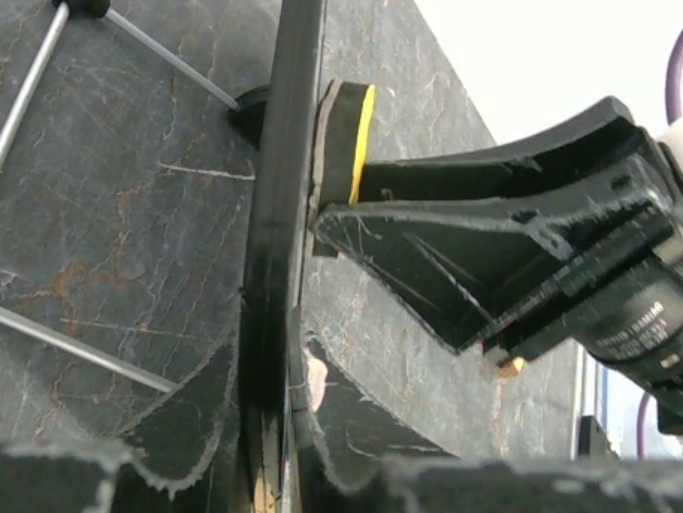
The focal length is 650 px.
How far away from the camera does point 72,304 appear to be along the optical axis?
22.8cm

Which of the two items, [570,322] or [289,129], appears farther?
[570,322]

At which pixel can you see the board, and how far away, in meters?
(292,153), 0.115 meters

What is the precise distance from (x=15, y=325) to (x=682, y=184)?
0.241m

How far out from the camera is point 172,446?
77 millimetres

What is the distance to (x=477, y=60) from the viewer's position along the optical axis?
65.2 centimetres

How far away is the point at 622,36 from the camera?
1.989 ft

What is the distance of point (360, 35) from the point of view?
488 millimetres

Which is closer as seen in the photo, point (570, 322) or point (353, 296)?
point (570, 322)

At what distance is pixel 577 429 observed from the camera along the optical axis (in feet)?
1.986

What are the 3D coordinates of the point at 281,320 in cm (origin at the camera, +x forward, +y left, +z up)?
(11.0, 1.1, -1.1)

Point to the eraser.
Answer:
(348, 141)

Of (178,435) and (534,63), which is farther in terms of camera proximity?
(534,63)

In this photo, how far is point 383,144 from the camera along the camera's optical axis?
1.525 ft

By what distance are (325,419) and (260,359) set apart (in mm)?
31

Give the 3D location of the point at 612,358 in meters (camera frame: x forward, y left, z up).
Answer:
(0.279, -0.110, -0.042)

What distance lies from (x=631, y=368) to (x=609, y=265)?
0.064 meters

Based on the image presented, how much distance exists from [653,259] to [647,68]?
455 mm

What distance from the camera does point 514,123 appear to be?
0.681 m
